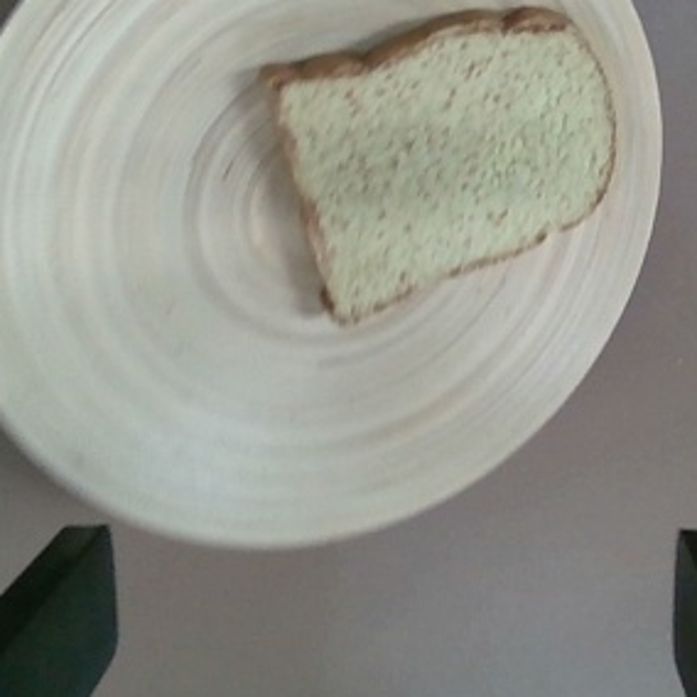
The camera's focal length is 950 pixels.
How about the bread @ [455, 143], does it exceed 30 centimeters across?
nope
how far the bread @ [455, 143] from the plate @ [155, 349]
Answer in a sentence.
I get 15.1 centimeters.
